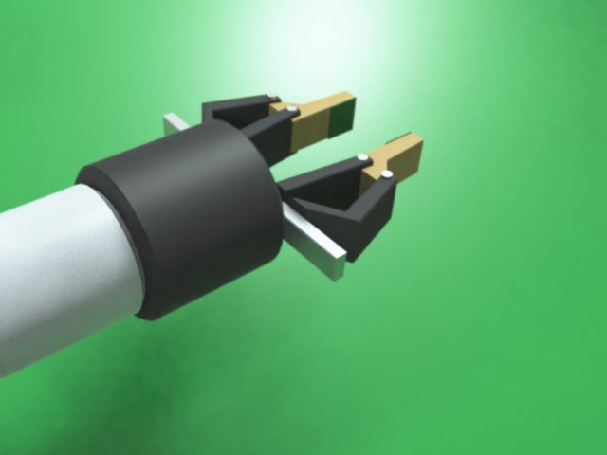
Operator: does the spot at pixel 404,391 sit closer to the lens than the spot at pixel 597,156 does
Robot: yes
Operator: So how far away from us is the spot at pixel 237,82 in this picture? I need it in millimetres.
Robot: roughly 482 mm
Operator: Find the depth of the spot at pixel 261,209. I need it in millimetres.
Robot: roughly 305 mm
